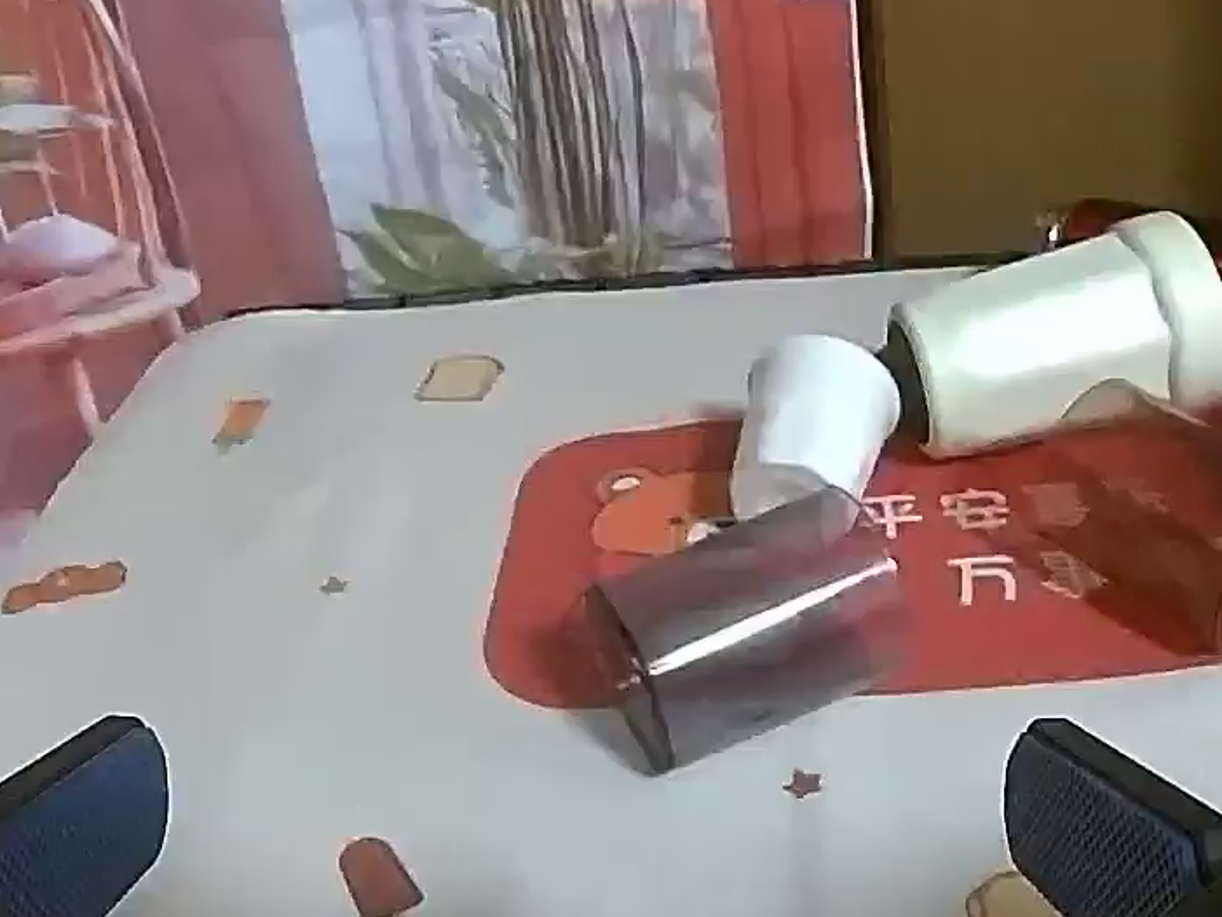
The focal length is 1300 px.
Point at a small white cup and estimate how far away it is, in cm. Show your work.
Position in the image: (816, 400)
Endpoints: (744, 421), (883, 445)
Size in the image = √((883 − 744)² + (445 − 421)²) = 141 px
True size ≈ 5.6 cm
Depth = focal length × true size ÷ size in the image = 1300 × 5.6 ÷ 141 = 51.6 cm
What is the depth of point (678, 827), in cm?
39.7
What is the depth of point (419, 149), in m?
0.883
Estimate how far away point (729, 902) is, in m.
0.370
